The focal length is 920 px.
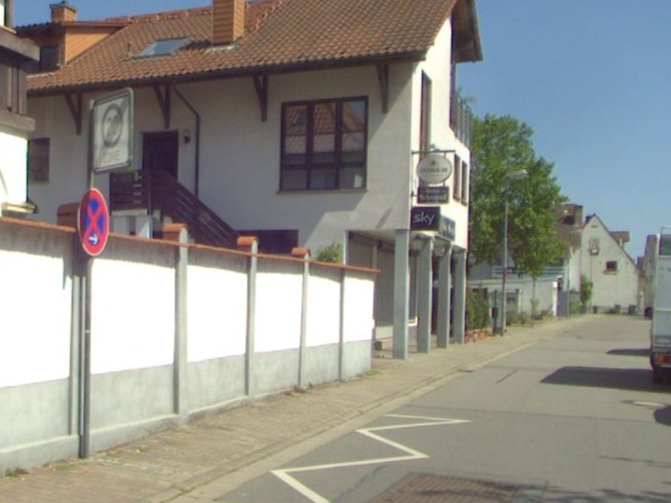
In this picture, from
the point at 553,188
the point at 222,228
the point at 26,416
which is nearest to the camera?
the point at 26,416

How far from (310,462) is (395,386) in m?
8.27

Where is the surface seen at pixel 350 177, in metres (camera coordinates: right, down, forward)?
(0.29, -1.75, 23.60)

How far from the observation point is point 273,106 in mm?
23759

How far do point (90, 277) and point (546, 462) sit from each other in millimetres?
4912

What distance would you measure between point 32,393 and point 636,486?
532 cm

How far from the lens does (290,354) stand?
560 inches

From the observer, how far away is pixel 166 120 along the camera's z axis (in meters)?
24.6

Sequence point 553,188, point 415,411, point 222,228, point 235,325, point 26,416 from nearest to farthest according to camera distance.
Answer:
point 26,416
point 235,325
point 415,411
point 222,228
point 553,188

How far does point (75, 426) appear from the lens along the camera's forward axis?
805 centimetres

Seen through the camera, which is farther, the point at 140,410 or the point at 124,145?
the point at 140,410

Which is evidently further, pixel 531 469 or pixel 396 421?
pixel 396 421

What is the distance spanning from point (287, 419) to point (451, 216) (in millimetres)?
17245

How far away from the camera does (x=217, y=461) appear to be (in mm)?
8652

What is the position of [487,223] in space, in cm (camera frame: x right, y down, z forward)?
(805, -144, 5393)

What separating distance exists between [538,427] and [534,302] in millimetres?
60960

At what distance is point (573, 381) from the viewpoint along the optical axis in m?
20.1

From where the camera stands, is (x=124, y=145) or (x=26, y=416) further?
(x=124, y=145)

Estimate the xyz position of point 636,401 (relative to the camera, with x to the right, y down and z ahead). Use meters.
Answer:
(4.81, 2.41, 16.50)

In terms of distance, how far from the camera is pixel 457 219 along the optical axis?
2949 cm

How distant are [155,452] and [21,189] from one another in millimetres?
4614

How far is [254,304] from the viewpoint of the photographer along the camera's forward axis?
41.3ft

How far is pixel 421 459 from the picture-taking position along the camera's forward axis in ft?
31.0
